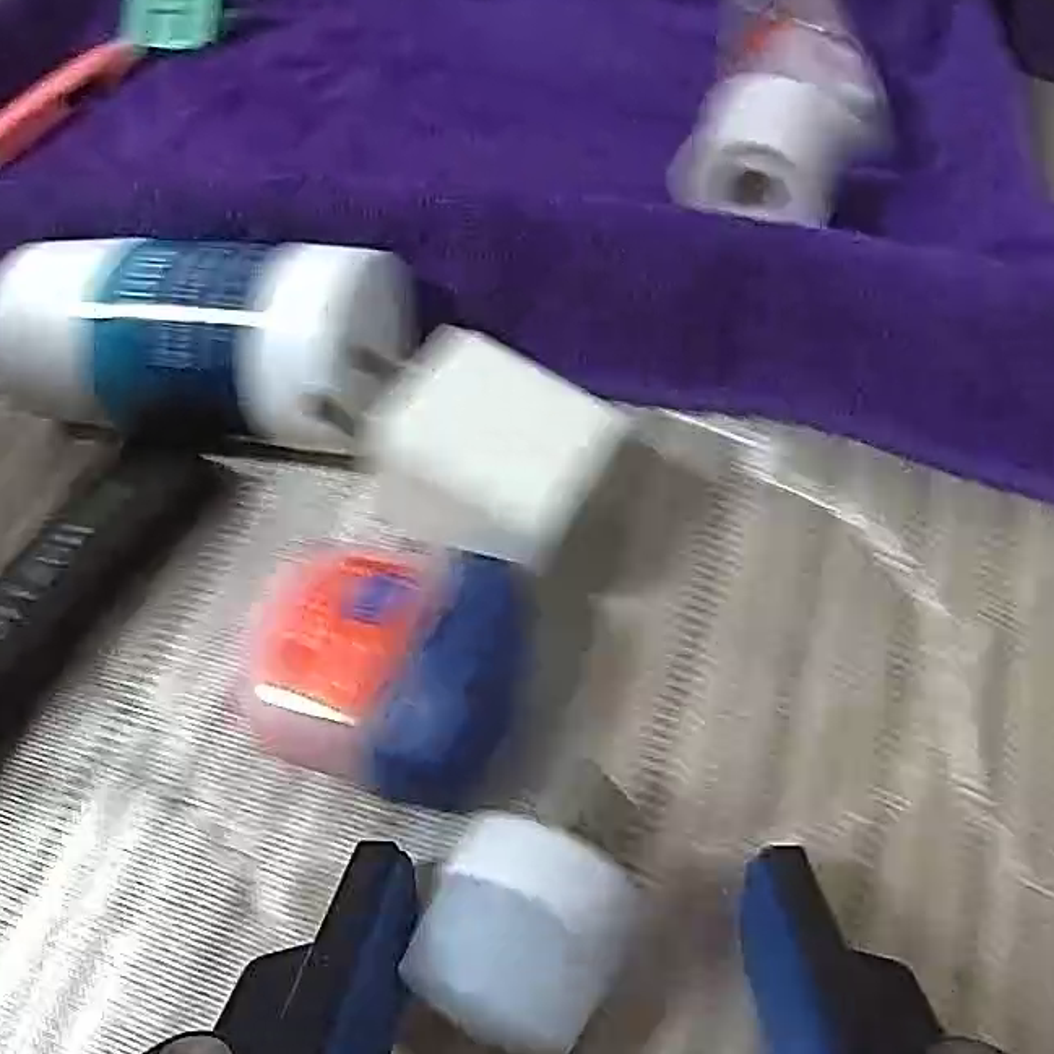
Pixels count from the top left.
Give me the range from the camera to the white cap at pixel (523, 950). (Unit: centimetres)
About 10.3 centimetres.
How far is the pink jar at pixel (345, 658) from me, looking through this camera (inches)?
About 5.0 inches.
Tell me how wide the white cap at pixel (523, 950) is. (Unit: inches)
About 0.9 inches.
